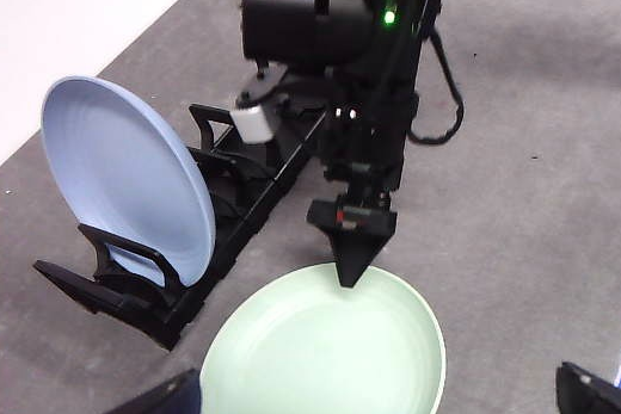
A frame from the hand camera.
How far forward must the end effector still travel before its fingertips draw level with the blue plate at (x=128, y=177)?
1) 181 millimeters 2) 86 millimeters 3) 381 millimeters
3
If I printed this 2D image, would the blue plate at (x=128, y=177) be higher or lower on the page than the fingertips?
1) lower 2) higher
2
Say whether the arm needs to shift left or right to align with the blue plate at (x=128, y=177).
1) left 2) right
1
